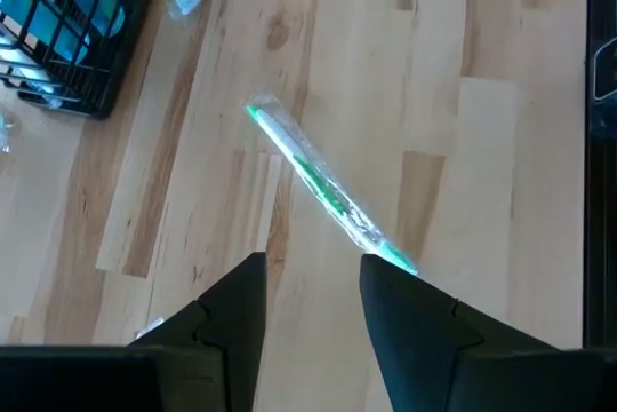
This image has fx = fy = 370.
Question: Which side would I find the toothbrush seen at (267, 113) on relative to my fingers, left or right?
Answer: Left

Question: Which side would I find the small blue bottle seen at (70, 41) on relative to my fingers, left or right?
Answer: Left

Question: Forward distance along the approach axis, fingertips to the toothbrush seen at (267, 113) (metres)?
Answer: Approx. 0.213 m

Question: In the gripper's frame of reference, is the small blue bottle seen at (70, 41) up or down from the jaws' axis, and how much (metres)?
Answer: 0.080 m up

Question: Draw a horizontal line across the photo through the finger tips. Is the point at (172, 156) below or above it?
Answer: Above

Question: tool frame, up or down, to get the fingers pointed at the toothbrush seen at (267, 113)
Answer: Up

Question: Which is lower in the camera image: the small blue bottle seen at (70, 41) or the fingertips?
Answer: The fingertips

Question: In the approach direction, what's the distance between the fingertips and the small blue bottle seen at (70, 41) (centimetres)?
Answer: Approx. 21.4 cm

